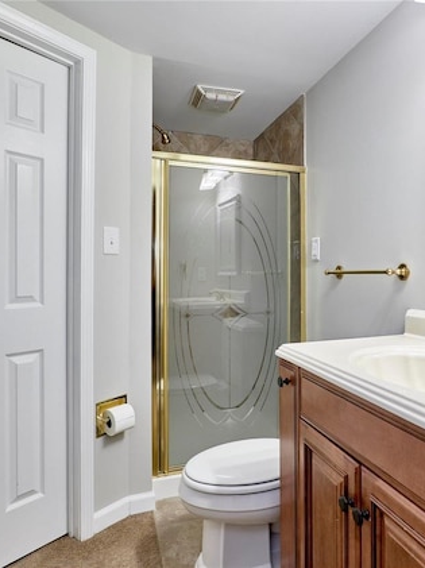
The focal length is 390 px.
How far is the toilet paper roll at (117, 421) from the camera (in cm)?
165.7
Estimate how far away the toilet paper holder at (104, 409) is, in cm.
166.3
